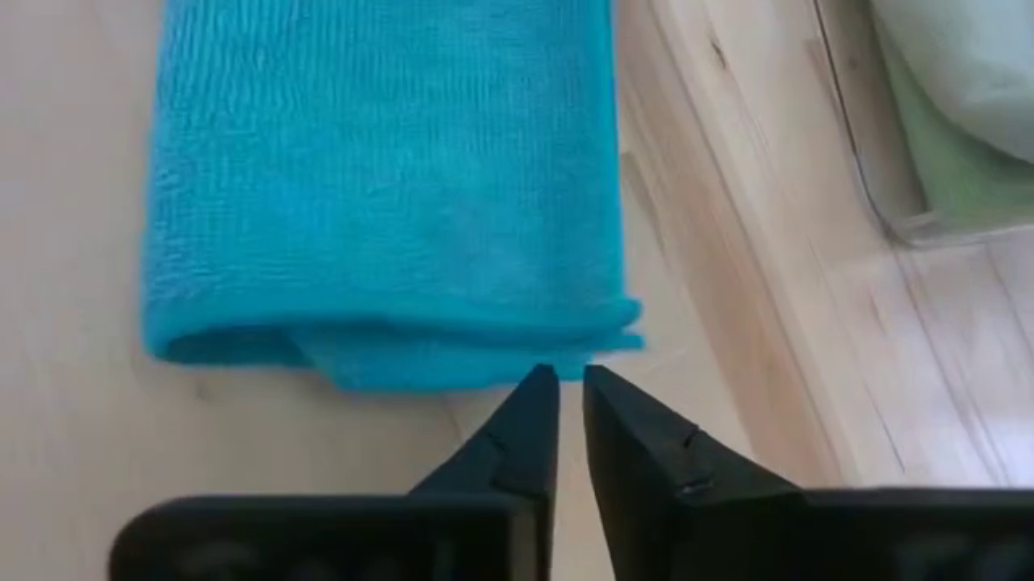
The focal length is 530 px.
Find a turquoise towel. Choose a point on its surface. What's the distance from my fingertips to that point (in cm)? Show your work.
Where the fingertips would meet: pixel (572, 381), depth ≈ 10.9 cm
Turquoise towel: pixel (382, 241), depth ≈ 13.4 cm
Forward = object depth - fingertip depth = 13.4 - 10.9 = 2.5 cm
Right of the fingertips ≈ -4.6 cm
Down from the fingertips ≈ -3.2 cm
Straight-line distance = √(forward² + right² + down²) = √(2.5² + (-4.6)² + (-3.2)²) = 6.1 cm
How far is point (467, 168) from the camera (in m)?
0.148
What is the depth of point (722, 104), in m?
0.201
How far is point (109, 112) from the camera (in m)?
0.120
